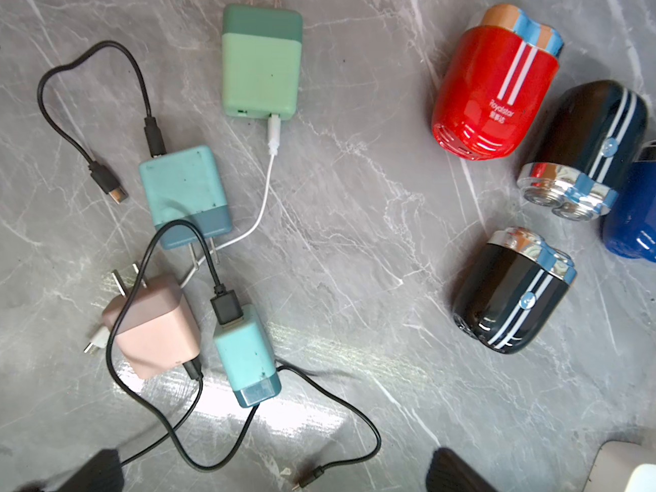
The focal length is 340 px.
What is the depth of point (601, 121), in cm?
19.3
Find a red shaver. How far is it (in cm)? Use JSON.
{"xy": [491, 87], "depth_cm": 18.2}
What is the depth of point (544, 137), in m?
0.21
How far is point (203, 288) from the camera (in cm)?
21.9
